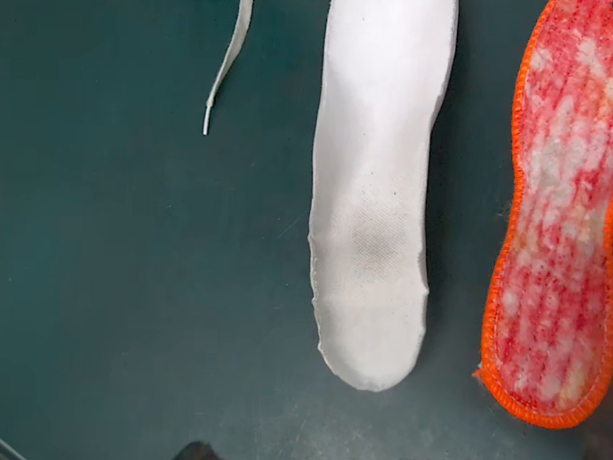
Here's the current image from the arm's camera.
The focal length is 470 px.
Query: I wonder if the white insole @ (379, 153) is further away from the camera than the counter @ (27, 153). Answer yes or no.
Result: No
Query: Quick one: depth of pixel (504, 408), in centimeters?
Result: About 20.2cm
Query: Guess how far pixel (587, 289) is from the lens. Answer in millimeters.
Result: About 194mm
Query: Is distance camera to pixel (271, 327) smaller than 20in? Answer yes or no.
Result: Yes
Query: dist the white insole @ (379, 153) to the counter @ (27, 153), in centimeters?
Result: About 30.2cm
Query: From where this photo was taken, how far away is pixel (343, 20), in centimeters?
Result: About 28.0cm
